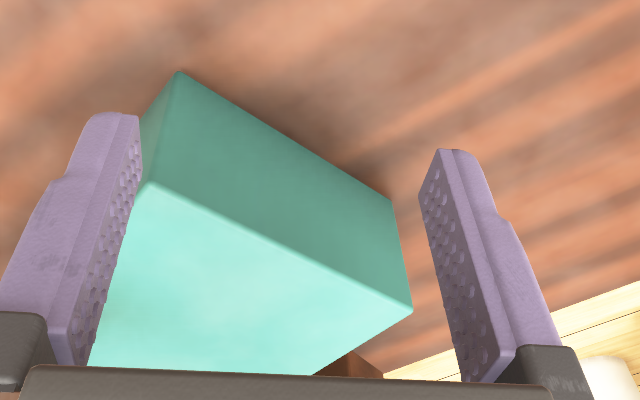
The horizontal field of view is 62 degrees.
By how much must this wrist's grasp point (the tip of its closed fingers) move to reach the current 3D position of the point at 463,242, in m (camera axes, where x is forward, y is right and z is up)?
(-0.021, 0.037, -0.019)

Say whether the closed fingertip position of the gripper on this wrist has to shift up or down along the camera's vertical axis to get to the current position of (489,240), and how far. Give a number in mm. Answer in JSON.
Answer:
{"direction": "down", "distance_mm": 18}

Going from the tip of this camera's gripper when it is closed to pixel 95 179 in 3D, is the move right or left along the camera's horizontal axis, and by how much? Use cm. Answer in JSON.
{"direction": "left", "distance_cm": 3.5}

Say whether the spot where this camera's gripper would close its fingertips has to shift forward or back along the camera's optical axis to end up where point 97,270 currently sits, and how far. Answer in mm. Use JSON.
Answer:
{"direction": "back", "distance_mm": 37}

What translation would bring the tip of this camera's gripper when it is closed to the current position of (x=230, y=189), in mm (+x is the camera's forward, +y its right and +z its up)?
(41, -21, -7)

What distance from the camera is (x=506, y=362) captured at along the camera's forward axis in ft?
0.303

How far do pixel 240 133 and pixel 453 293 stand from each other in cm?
10.9

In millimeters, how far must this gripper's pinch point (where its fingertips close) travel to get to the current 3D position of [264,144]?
71

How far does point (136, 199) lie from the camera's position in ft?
0.503

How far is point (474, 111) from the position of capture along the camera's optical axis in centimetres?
21.1

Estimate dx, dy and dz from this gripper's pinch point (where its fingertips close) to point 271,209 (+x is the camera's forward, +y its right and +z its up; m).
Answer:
(0.049, -0.009, -0.013)

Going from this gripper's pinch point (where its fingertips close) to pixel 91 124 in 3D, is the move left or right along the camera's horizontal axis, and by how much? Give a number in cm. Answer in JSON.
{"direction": "left", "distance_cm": 4.1}

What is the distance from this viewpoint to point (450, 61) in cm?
19.5

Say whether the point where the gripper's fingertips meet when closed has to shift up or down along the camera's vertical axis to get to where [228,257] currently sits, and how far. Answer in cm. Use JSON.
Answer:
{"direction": "down", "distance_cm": 2.9}

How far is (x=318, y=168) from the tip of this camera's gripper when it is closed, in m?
0.086

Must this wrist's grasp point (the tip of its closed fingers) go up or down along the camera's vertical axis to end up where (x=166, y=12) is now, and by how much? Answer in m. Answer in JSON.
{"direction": "up", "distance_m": 0.051}

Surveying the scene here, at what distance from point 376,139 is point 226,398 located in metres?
0.164

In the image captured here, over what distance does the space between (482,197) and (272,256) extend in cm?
7.8

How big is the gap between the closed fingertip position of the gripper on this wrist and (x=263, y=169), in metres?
0.061

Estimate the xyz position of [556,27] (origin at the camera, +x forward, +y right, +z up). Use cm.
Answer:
(18.7, 8.2, 6.0)
